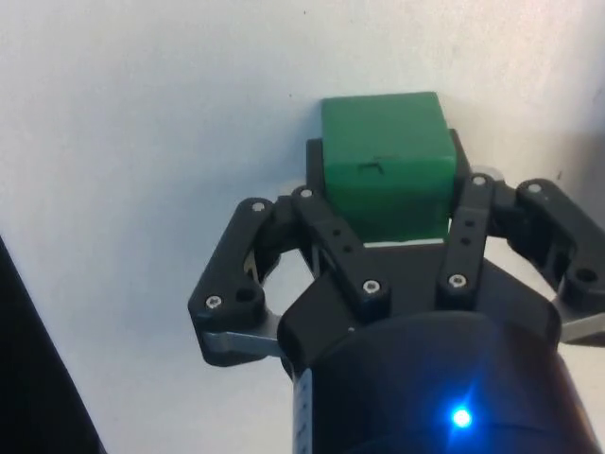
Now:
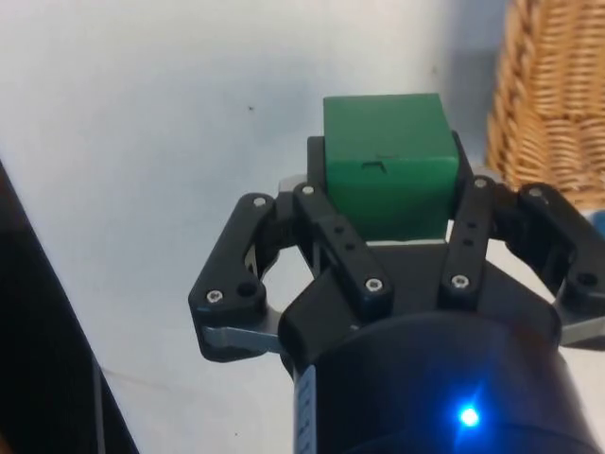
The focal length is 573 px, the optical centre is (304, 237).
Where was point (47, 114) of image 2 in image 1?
[70, 204]
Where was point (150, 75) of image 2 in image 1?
[206, 167]
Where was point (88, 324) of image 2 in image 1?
[98, 414]
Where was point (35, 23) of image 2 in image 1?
[63, 103]
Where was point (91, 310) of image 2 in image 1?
[102, 401]
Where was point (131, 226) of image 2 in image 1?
[161, 322]
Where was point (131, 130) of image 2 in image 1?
[174, 224]
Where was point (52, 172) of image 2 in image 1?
[70, 265]
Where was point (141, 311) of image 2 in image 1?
[161, 404]
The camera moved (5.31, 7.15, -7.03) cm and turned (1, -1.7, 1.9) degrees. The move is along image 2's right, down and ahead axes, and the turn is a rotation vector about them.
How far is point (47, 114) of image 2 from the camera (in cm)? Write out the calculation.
In image 1: (70, 204)
Lens distortion: small
With the camera's turn undone = (70, 204) rotated by (-1, 1.7, -1.9) degrees = (89, 222)
Disparity in y = 222 - 114 = 108 px
Pixels from centre = 222 - 237 = -15 px
Depth = (focal length · move down - pixels from centre · move ahead) / disparity = (573 · 7.15 - (-15) · (-7.03)) / 108 = (4096.95 - 105.45) / 108 = 3991.5 / 108 = 37.0 cm
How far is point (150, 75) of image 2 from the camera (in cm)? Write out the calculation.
In image 1: (206, 167)
Lens distortion: small
With the camera's turn undone = (206, 167) rotated by (-1, 1.7, -1.9) degrees = (222, 180)
Disparity in y = 180 - 75 = 105 px
Pixels from centre = 180 - 237 = -57 px
Depth = (focal length · move down - pixels from centre · move ahead) / disparity = (573 · 7.15 - (-57) · (-7.03)) / 105 = (4096.95 - 400.71) / 105 = 3696.24 / 105 = 35.2 cm
